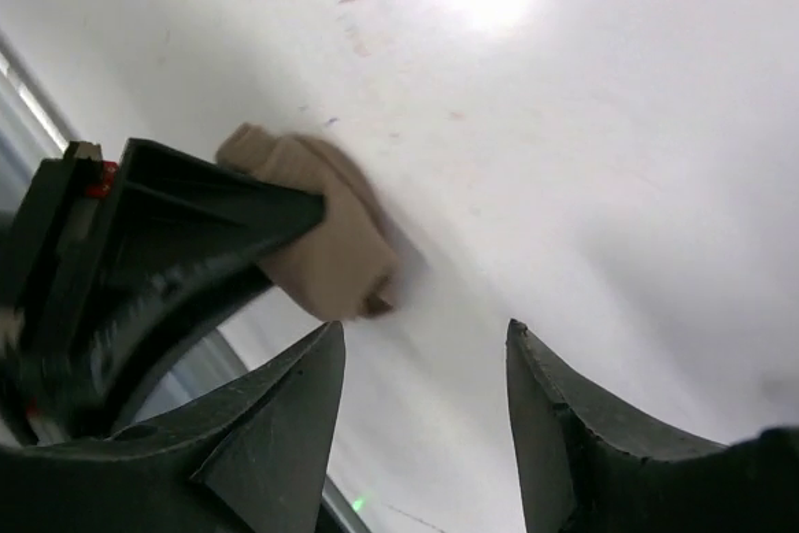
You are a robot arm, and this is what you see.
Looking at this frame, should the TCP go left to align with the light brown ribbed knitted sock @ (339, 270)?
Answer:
Yes
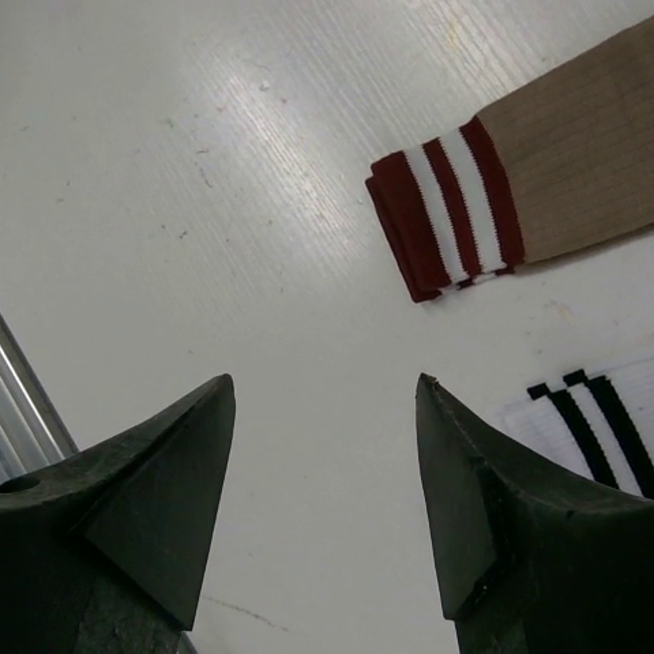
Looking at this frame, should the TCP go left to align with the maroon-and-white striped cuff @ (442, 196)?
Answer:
No
